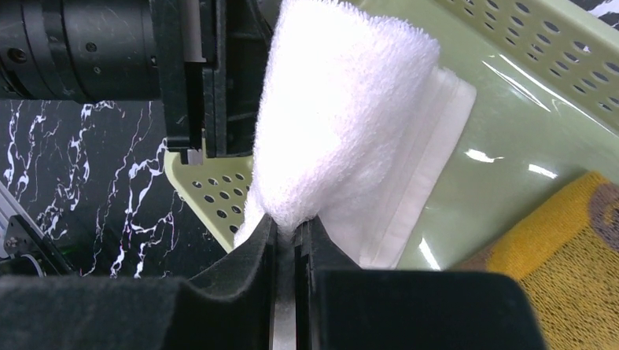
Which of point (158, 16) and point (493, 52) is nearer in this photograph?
point (158, 16)

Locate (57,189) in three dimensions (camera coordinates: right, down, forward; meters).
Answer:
(-0.339, 0.019, 0.453)

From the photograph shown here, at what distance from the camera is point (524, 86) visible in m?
0.211

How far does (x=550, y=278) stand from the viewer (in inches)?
7.14

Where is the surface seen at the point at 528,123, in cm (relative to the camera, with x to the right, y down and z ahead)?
(13.7, -3.2, 21.2)

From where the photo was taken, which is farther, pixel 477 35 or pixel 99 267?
pixel 99 267

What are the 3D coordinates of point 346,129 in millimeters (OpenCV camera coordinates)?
(13, -16, 117)

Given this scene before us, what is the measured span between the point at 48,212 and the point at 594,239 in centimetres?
58.9

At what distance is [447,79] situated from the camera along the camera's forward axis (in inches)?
8.68

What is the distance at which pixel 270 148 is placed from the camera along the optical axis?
0.123 m

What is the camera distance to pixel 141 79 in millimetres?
149

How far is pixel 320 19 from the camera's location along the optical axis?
110 millimetres

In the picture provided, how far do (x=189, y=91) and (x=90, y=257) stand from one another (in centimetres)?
39.2

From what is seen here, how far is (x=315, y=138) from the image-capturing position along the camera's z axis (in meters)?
0.118

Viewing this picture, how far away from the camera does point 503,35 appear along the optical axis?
0.665 feet

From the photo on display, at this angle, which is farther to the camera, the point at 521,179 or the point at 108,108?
the point at 108,108

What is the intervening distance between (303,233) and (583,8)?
0.701ft

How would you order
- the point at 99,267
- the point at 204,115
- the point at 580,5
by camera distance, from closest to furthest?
the point at 204,115, the point at 580,5, the point at 99,267

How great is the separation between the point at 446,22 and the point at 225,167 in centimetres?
19.1

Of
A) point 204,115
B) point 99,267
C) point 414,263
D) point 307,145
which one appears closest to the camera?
point 307,145

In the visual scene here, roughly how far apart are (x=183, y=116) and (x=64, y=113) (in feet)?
1.244

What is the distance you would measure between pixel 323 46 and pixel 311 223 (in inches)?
2.39

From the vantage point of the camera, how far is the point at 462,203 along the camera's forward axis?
233 mm
